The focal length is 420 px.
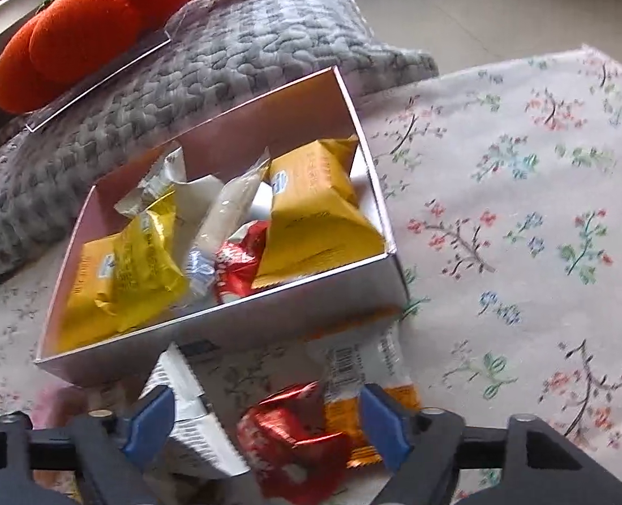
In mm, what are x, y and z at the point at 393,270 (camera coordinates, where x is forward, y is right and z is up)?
(192, 38, -8)

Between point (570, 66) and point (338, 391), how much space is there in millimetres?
342

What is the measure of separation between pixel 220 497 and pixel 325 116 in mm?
284

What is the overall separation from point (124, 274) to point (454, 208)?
0.690 feet

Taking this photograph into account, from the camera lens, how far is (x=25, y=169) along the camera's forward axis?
411mm

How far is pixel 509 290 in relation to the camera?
0.206 meters

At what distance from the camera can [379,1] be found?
4.348ft

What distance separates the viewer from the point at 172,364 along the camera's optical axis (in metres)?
0.201

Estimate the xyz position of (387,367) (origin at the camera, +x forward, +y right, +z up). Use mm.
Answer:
(190, 37, -53)

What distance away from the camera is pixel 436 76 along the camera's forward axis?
1.133 ft

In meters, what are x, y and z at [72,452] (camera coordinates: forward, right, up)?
(0.071, -0.050, -0.042)

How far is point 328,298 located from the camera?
0.668 feet

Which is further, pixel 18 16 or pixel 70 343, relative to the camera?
pixel 18 16

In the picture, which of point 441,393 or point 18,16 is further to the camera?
point 18,16

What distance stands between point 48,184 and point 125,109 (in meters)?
0.121

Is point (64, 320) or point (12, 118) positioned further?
point (12, 118)

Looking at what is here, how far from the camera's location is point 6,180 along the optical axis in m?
0.424

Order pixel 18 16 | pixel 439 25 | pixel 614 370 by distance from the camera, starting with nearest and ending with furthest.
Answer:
pixel 614 370, pixel 439 25, pixel 18 16

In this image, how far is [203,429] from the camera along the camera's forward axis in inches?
6.89

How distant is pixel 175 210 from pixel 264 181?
6.4 centimetres

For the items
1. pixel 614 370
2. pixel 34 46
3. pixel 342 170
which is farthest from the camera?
pixel 34 46

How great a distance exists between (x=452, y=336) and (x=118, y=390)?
20.2 centimetres

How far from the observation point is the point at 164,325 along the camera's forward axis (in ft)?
0.695
